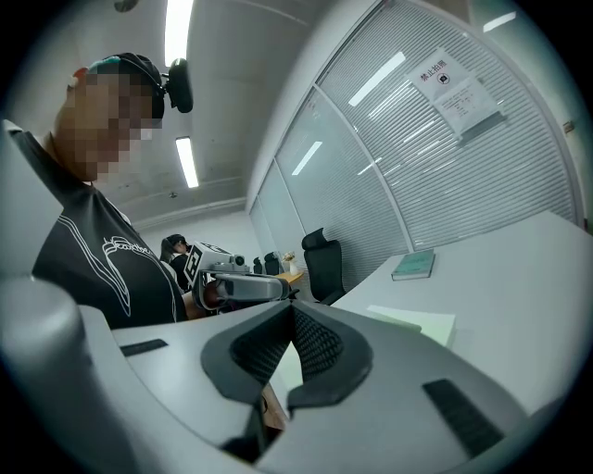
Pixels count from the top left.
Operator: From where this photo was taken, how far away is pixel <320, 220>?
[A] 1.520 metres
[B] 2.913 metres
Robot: [A] 1.520 metres
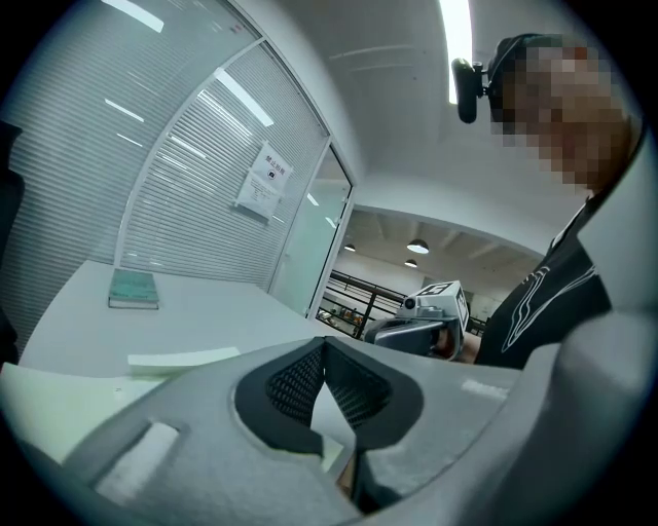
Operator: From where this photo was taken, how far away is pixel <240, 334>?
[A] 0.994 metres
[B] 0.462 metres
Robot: [B] 0.462 metres
